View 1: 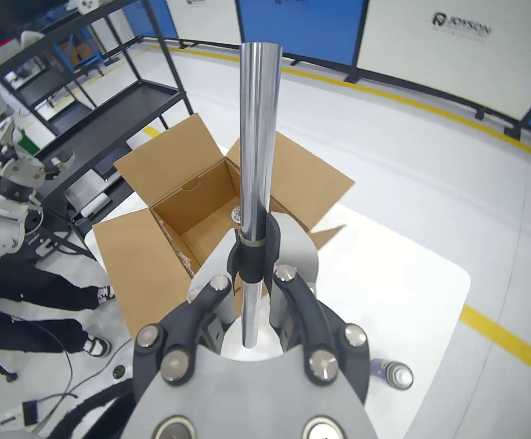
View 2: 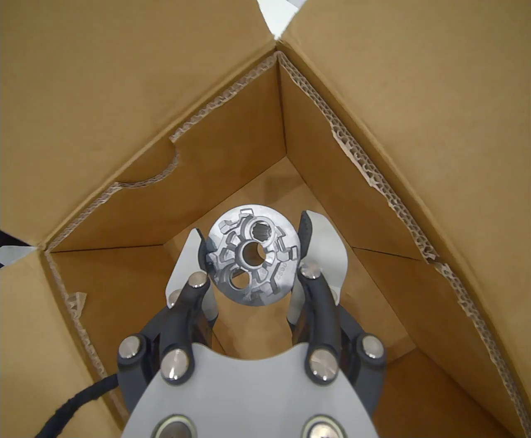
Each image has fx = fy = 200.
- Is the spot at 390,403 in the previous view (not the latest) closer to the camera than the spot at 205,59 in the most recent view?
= no
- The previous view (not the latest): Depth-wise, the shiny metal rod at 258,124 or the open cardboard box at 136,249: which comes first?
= shiny metal rod
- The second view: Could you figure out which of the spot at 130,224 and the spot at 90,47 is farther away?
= spot at 130,224
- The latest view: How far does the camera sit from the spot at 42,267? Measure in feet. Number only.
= 0.5
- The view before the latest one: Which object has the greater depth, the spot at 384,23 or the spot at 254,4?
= spot at 254,4
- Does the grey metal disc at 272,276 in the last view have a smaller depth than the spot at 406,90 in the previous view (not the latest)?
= yes
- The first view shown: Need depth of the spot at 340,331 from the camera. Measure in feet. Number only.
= 0.2
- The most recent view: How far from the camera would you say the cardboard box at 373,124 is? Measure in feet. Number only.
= 0.3
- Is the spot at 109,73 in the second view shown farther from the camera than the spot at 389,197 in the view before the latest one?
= no
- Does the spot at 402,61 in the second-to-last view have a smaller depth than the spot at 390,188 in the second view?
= no
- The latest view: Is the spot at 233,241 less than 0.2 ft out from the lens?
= no
